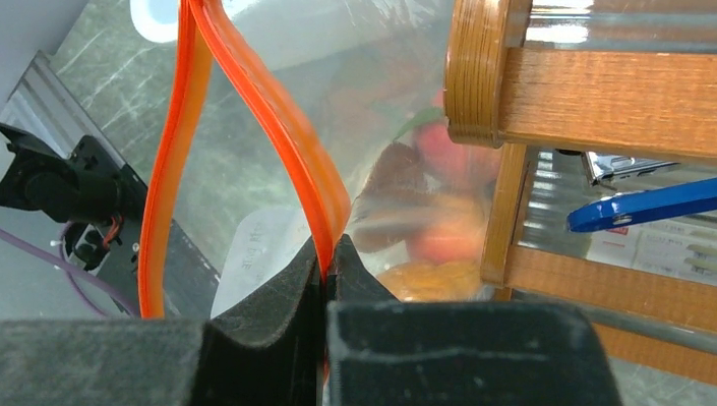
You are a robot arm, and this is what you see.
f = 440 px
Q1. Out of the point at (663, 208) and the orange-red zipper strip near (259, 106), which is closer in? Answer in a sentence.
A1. Between the point at (663, 208) and the orange-red zipper strip near (259, 106), the one that comes first in depth is the orange-red zipper strip near (259, 106).

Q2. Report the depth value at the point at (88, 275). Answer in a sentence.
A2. From the lens, the point at (88, 275) is about 21.1 inches away.

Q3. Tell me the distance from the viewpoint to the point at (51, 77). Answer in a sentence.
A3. From where the picture was taken, the point at (51, 77) is about 24.4 inches away.

